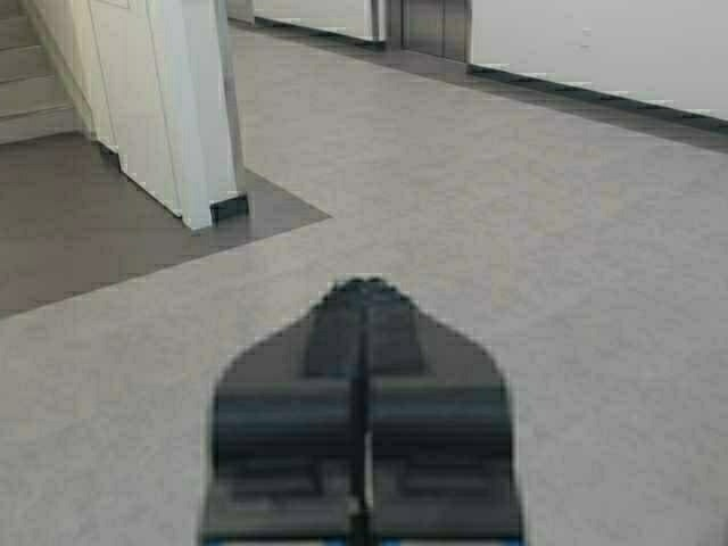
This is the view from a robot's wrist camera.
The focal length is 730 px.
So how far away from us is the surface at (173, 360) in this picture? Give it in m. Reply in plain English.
Around 2.2 m.
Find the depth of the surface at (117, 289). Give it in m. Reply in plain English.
Close to 2.6 m.
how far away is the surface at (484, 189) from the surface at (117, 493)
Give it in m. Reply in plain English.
My estimate is 2.1 m.
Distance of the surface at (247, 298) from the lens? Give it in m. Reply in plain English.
Somewhere near 2.5 m.
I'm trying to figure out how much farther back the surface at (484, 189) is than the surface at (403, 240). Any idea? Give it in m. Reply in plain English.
by 0.5 m
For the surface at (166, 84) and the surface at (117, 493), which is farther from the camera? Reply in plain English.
The surface at (166, 84), it's more distant.
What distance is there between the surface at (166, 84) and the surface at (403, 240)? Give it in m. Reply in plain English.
That's roughly 1.1 m.
